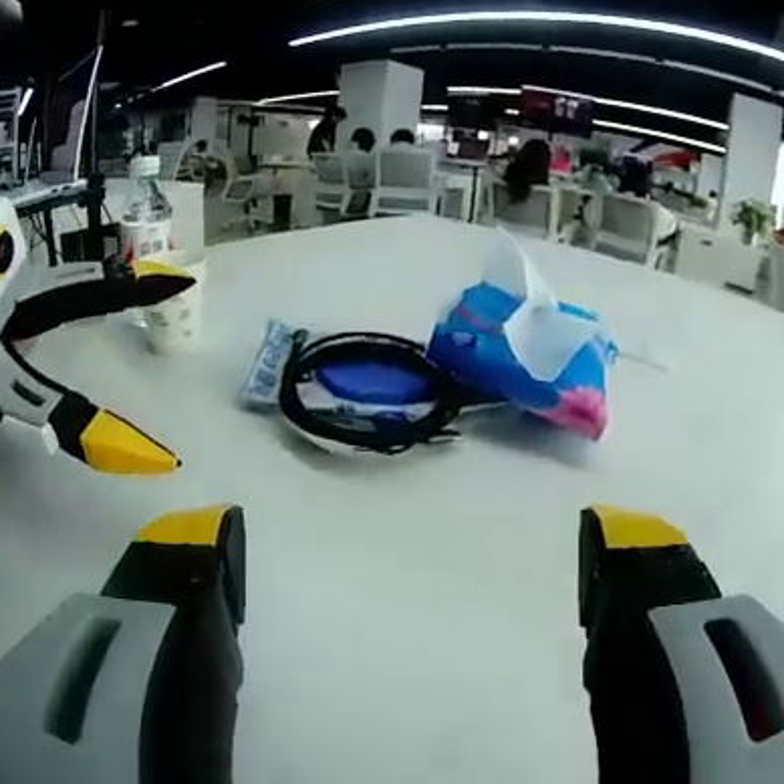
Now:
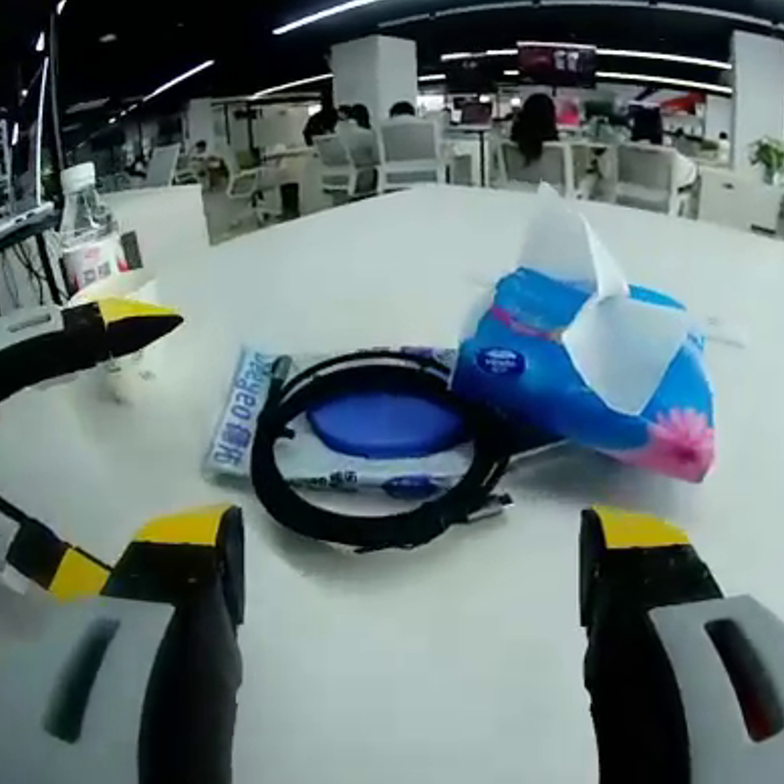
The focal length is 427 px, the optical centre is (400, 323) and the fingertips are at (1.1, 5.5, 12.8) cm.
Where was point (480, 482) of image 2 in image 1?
[439, 421]
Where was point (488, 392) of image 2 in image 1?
[450, 361]
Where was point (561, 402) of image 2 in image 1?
[499, 370]
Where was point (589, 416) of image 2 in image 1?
[518, 382]
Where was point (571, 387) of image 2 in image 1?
[506, 360]
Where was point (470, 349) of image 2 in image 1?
[441, 330]
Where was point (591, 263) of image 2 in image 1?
[524, 279]
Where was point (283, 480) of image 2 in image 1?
[303, 407]
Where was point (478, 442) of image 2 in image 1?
[440, 396]
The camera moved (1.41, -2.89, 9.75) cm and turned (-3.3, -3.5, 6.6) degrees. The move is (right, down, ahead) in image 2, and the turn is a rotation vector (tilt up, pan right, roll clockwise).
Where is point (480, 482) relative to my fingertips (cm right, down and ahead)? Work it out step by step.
Same point in image 1: (439, 421)
Lens distortion: too large to triangulate
Estimated depth ≈ 17.7 cm
Right of the camera ≈ 3.5 cm
Down from the camera ≈ 7.0 cm
From the fingertips = (right, down, depth) - fingertips = (3.5, 7.0, 17.7) - (1.1, 5.5, 12.8) = (2.4, 1.5, 4.9) cm
If I closed now, would that point be between the fingertips? no
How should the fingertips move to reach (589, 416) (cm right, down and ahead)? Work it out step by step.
Same point in image 1: (518, 382)
Lens distortion: too large to triangulate
Estimated depth ≈ 17.2 cm
Right of the camera ≈ 8.3 cm
Down from the camera ≈ 4.1 cm
From the fingertips = (right, down, depth) - fingertips = (8.3, 4.1, 17.2) - (1.1, 5.5, 12.8) = (7.2, -1.4, 4.4) cm
If I closed now, would that point be between the fingertips? no
